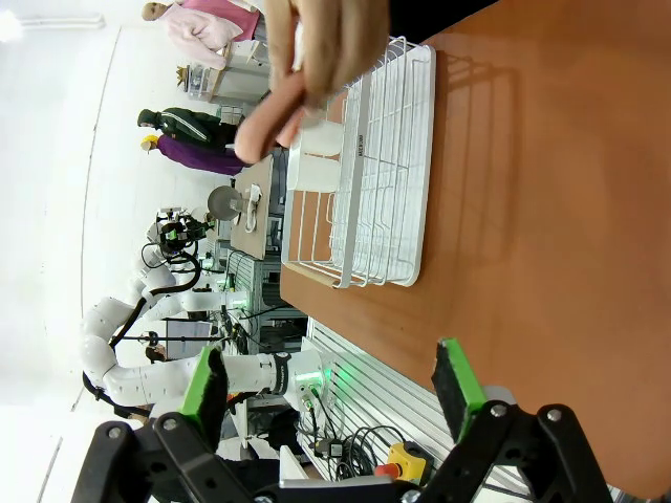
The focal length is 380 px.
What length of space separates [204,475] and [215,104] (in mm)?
6429

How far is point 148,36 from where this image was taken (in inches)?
188.07

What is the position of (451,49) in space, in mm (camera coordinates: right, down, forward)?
(190, -349, 550)

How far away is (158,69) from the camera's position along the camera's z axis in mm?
4936

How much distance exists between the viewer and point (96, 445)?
0.084m

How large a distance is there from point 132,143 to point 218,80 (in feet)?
5.088

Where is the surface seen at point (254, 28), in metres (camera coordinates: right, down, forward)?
(-0.684, -1.908, 2.714)

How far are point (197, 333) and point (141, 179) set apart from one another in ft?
10.790

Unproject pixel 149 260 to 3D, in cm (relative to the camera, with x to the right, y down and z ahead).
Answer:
(-59.9, 0.4, 112.3)

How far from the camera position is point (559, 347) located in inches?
14.35

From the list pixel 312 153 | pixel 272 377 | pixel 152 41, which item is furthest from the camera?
pixel 152 41

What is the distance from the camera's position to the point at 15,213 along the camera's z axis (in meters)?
3.982

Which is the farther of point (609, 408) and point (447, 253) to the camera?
point (447, 253)

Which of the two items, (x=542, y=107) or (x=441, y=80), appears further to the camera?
(x=441, y=80)

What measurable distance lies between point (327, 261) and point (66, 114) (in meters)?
5.571

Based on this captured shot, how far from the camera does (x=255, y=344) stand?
2165 mm

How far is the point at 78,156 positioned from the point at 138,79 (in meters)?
1.487

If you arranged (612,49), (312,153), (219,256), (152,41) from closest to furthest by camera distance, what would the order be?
1. (612,49)
2. (312,153)
3. (219,256)
4. (152,41)

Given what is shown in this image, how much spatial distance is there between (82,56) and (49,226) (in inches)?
104.06

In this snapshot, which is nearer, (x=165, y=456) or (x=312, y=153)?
(x=165, y=456)

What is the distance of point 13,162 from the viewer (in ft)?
12.829

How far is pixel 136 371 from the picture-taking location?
3.021 feet

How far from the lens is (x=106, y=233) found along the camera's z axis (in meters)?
4.699
